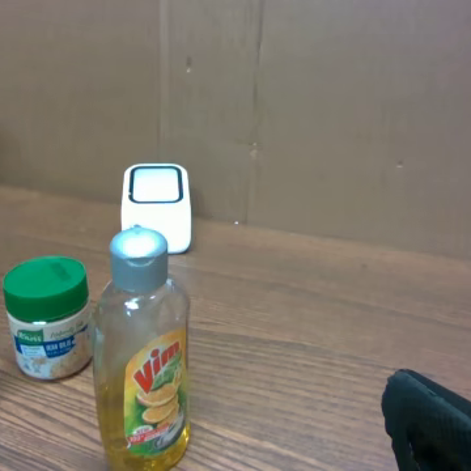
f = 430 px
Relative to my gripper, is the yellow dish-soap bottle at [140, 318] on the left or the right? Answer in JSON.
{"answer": "left"}
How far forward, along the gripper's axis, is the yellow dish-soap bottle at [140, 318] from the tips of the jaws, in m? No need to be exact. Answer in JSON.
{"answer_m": 0.12}
